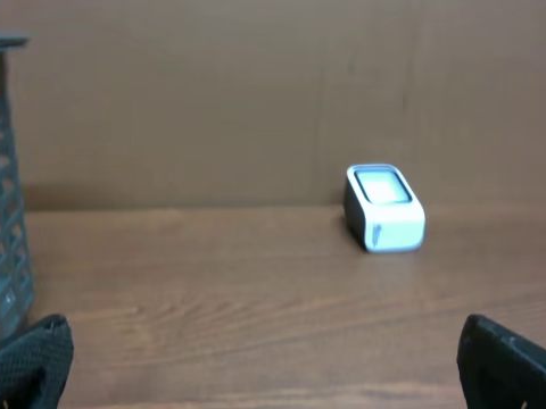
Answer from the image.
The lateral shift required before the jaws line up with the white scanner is 0.171 metres right.
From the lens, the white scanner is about 0.508 metres away.
